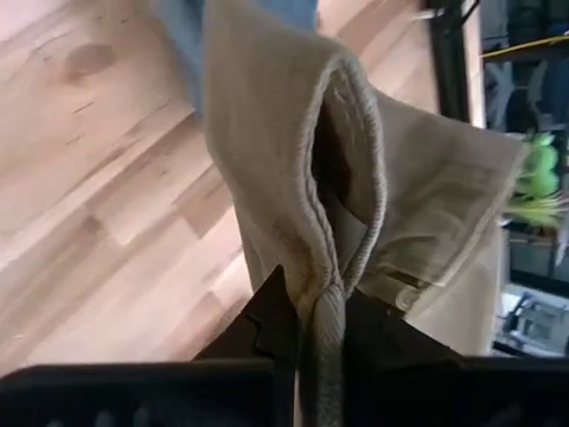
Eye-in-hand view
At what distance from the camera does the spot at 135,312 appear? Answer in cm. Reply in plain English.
28.1cm or so.
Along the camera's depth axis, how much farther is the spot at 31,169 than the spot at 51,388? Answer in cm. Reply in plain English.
17.9cm more distance.
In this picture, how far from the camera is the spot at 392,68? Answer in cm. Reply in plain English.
It's 49.1cm away.
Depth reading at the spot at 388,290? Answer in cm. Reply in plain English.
The depth is 15.8cm.
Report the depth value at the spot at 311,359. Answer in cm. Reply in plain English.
I'd say 7.5cm.
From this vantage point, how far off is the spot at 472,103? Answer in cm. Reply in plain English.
It's roughly 67.9cm from the lens.
